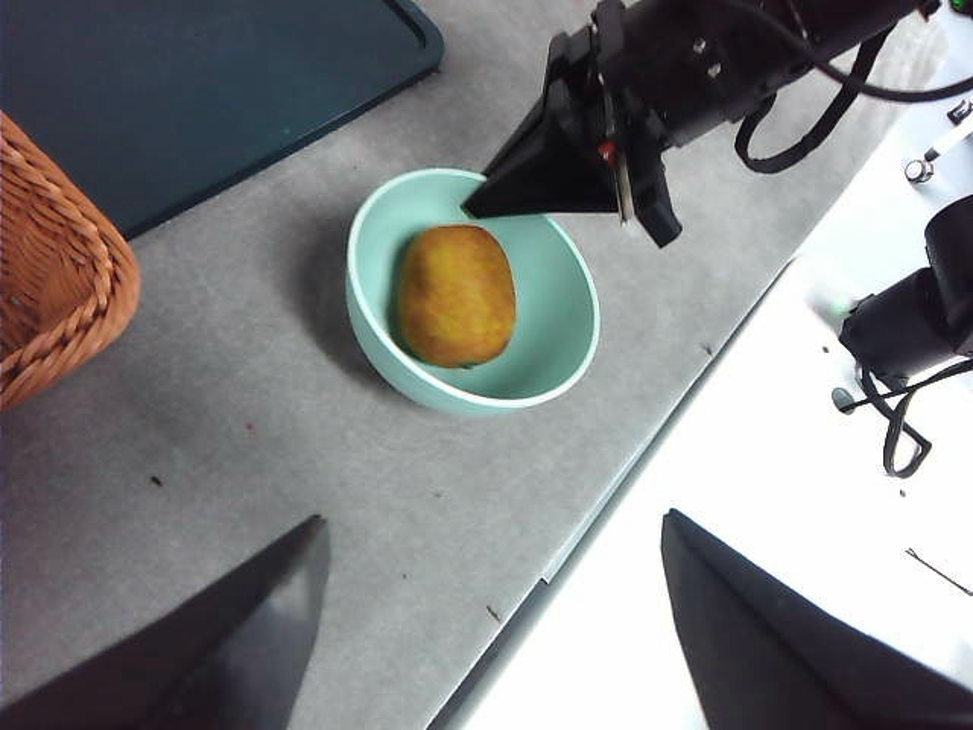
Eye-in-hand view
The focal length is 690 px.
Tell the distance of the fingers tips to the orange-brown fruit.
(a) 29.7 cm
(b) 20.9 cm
(b)

